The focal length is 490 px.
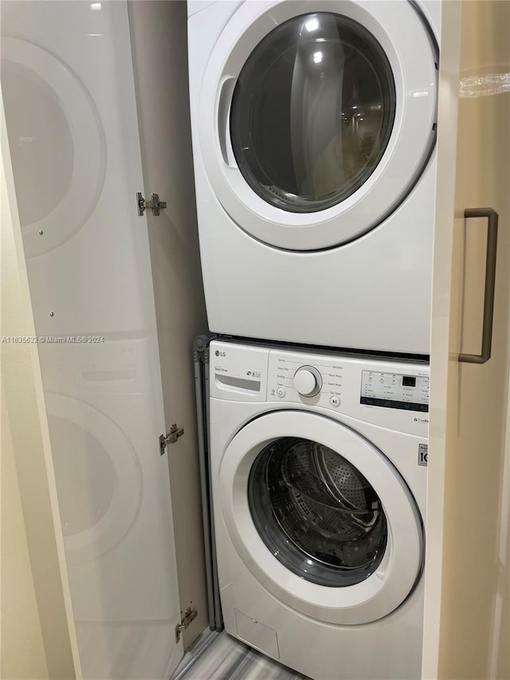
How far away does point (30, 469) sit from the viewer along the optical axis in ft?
3.57

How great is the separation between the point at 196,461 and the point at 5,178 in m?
0.90

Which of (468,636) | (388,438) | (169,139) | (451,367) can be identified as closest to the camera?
(451,367)

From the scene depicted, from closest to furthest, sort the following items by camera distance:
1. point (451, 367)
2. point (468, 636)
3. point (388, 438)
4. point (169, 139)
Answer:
1. point (451, 367)
2. point (468, 636)
3. point (388, 438)
4. point (169, 139)

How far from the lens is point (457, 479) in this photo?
0.65 meters

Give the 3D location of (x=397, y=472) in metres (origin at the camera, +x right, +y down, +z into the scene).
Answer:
(0.29, 0.27, 1.00)

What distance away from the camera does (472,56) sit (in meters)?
0.58

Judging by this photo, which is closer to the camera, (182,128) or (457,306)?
(457,306)

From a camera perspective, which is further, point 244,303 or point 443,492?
point 244,303

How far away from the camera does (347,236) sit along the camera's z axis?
97 centimetres

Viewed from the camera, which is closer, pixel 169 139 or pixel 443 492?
pixel 443 492

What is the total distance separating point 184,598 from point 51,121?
1256mm

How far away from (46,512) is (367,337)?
82cm

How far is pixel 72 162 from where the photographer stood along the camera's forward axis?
929 mm

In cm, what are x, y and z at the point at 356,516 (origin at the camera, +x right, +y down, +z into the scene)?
(25, 43, 120)

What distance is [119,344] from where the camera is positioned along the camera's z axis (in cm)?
108

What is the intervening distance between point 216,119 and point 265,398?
63 centimetres

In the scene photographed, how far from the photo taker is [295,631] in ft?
4.12

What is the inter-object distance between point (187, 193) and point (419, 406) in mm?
779

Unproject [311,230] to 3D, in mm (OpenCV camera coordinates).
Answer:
(117, -223, 1003)

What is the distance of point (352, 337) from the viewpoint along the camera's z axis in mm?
1031

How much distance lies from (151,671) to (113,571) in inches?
14.7

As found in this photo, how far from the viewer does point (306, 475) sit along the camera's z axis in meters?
1.26
